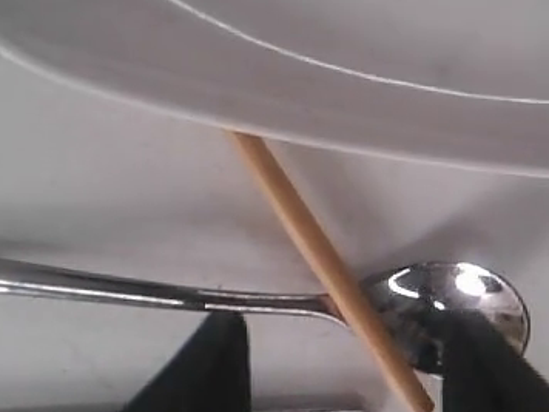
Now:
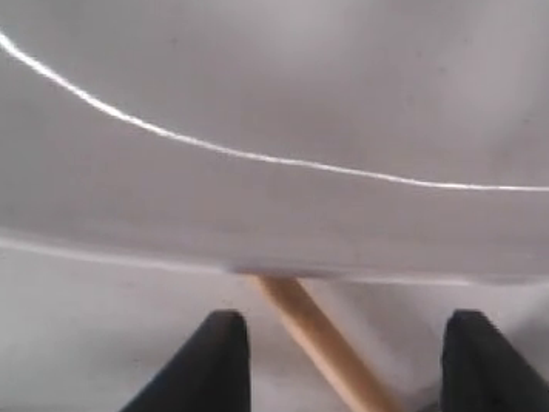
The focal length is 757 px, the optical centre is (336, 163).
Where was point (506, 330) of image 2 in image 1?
[437, 218]
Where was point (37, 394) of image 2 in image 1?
[61, 229]
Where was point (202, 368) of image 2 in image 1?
on the gripper
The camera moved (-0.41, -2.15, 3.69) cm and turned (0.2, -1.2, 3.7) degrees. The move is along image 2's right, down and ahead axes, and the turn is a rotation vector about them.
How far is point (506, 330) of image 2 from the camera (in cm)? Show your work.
In image 1: (437, 218)
Lens distortion: small
Without the rotation = (437, 218) rotated by (-0.2, 1.2, -3.7) degrees = (457, 214)
Disparity in y = 214 - 330 = -116 px
Pixels from centre = 214 - 163 = 51 px
Depth = (focal length × move down - pixels from centre × move ahead) / disparity = (757 × (-2.15) - 51 × 3.69) / (-116) = (-1627.55 - 188.19) / (-116) = -1815.74 / (-116) = 15.7 cm
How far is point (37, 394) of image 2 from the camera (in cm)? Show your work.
In image 1: (61, 229)
Lens distortion: small
Without the rotation = (61, 229) rotated by (-0.2, 1.2, -3.7) degrees = (84, 248)
Disparity in y = 248 - 394 = -146 px
Pixels from centre = 248 - 163 = 85 px
Depth = (focal length × move down - pixels from centre × move ahead) / disparity = (757 × (-2.15) - 85 × 3.69) / (-146) = (-1627.55 - 313.65) / (-146) = -1941.2 / (-146) = 13.3 cm
